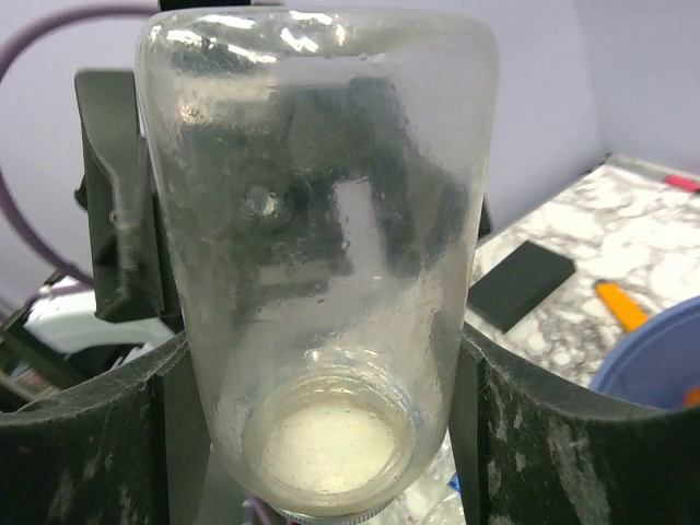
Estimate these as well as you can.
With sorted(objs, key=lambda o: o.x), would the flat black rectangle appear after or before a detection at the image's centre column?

after

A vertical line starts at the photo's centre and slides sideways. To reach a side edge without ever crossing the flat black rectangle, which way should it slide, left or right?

left

